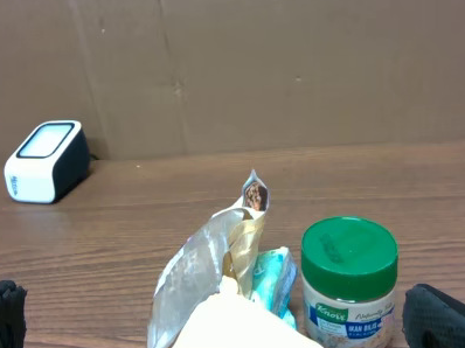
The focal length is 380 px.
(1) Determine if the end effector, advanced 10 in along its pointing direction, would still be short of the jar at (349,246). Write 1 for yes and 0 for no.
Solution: 0
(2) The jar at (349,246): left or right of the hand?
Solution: The side of the gripper that the jar at (349,246) is on is the right.
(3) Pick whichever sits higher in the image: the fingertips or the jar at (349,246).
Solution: The jar at (349,246) is higher in the image.
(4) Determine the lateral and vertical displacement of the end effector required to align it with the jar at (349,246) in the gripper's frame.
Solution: The in-plane displacement from the gripper axis to the jar at (349,246) amounts to 3.4 in to the right and 3.6 in down.
